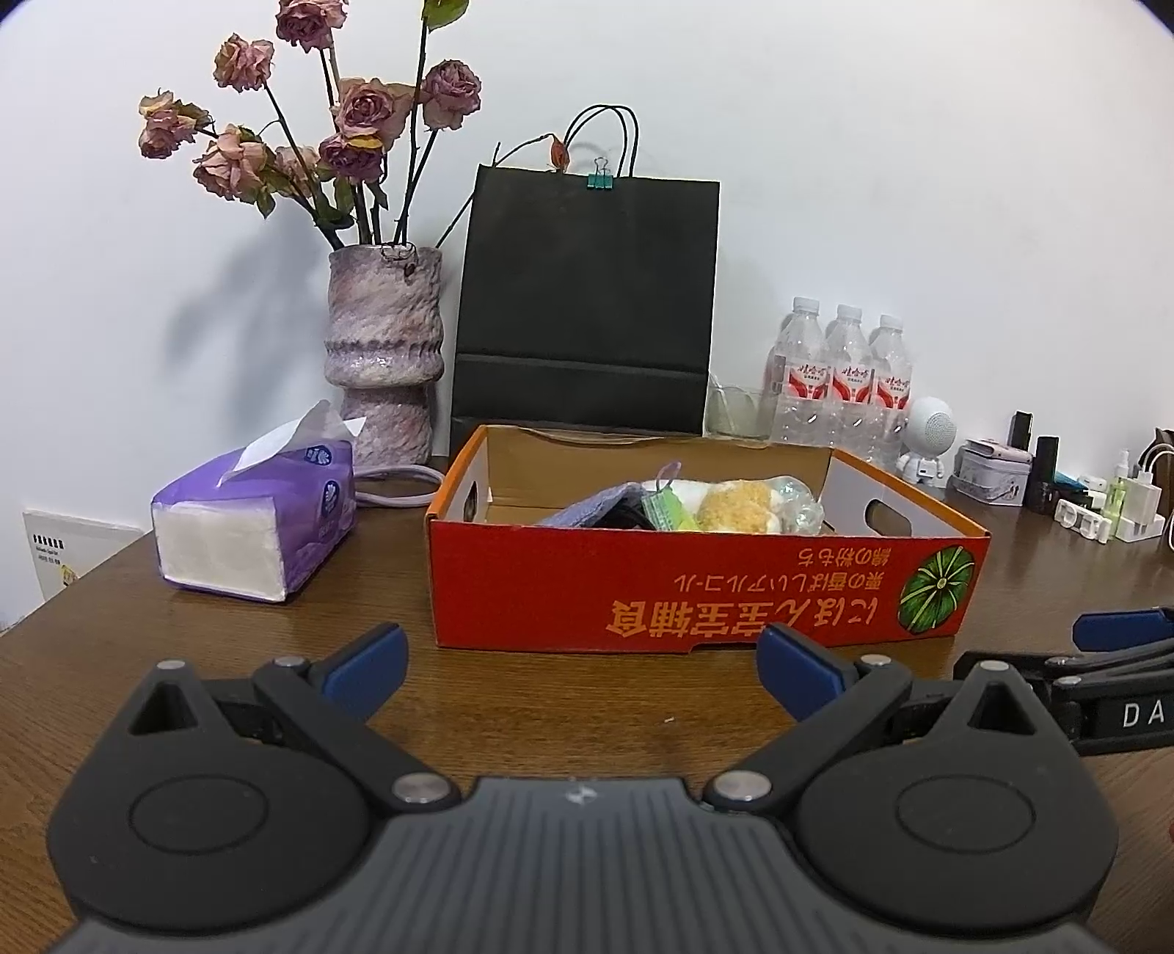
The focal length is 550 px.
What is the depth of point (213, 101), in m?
0.504
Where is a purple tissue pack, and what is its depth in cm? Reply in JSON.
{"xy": [257, 515], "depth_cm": 26.5}
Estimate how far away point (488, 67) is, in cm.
52.2
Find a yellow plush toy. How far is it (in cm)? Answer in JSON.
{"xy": [732, 505], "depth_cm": 33.9}
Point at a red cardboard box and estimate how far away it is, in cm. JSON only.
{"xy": [703, 586], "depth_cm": 26.0}
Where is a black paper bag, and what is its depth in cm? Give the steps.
Location: (587, 307)
Edges: (457, 311), (711, 328)
Apparent span = √((711 - 457)² + (328 - 311)²) = 255 px
Real span ≈ 25.0 cm
Depth = focal length · real span / apparent span = 550 · 25.0 / 255 = 53.9 cm
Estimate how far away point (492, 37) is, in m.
0.508
